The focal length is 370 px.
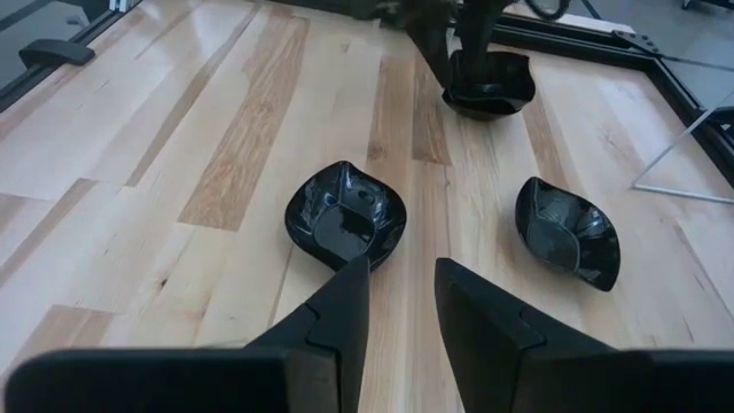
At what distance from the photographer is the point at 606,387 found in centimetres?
4.1

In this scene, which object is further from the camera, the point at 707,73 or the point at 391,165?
the point at 707,73

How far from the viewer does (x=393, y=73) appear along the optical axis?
459mm

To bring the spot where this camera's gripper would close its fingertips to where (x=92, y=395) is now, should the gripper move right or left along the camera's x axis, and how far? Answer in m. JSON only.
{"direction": "left", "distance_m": 0.038}

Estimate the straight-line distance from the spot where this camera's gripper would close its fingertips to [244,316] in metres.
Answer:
0.168

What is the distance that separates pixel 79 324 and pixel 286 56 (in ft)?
1.137

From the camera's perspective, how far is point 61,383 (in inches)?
1.41

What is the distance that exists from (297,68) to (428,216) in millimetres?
245

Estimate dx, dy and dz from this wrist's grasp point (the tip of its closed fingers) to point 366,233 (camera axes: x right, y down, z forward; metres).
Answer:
(-0.011, 0.001, 0.176)

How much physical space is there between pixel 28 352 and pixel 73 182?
5.23 inches

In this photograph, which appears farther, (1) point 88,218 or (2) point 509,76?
(2) point 509,76

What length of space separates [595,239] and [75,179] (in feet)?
1.366

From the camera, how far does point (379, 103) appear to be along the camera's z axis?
1.357ft

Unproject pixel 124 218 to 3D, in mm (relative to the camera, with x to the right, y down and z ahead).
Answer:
(-180, 8, 275)

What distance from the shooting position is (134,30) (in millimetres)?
437

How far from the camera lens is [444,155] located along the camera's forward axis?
373 mm

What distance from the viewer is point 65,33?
0.404 metres

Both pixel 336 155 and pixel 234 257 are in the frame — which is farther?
pixel 336 155

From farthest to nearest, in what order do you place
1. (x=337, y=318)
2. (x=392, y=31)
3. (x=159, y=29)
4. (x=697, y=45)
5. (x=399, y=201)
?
1. (x=697, y=45)
2. (x=392, y=31)
3. (x=159, y=29)
4. (x=399, y=201)
5. (x=337, y=318)

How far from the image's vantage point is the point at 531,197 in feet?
1.040

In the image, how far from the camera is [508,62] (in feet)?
1.361

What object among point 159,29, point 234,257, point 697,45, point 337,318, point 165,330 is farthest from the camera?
point 697,45

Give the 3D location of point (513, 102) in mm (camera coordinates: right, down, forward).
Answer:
(154, -111, 391)

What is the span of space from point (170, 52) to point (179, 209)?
0.235 m

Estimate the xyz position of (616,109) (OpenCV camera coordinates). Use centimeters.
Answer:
(32.6, -12.9, 48.4)

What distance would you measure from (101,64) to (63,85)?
0.150 feet

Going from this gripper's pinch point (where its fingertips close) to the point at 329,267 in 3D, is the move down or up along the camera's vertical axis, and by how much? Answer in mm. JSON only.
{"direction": "down", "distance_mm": 24}
